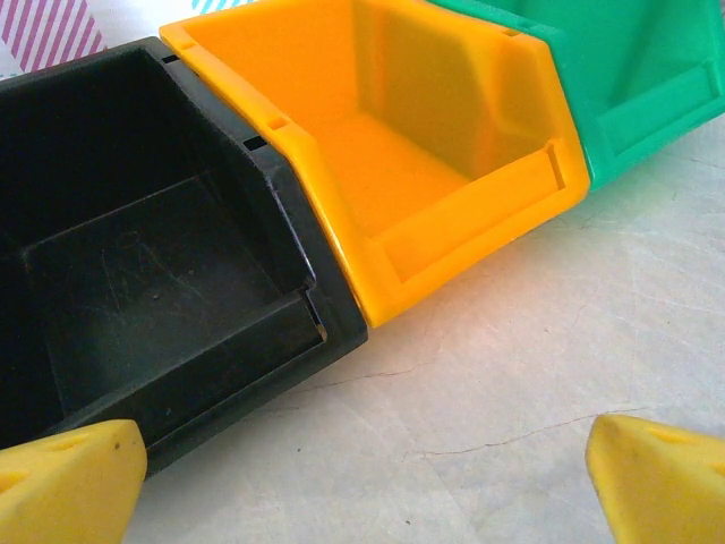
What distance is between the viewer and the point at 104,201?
24.3 cm

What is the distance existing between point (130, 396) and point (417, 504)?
0.317 ft

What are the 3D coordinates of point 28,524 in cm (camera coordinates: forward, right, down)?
(6.3, -4.7, 3.6)

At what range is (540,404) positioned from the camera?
0.165 metres

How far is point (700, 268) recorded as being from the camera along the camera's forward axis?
0.202 meters

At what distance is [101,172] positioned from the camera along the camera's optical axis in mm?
234

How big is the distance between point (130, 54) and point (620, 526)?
0.827 feet

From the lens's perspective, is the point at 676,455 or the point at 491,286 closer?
the point at 676,455

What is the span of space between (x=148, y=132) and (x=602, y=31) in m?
0.276

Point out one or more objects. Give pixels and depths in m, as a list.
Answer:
- black bin (284, 170): 0.142 m
- green bin (636, 79): 0.271 m

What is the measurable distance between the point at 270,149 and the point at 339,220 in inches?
1.30

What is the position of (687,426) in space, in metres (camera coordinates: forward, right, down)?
(0.156, 0.117, 0.054)

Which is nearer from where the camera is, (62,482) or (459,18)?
(62,482)

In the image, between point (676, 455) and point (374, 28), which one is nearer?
point (676, 455)

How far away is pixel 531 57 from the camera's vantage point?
0.180m

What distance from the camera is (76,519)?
0.073 metres

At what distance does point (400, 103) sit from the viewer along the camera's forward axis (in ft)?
0.872

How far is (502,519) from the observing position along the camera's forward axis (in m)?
0.141
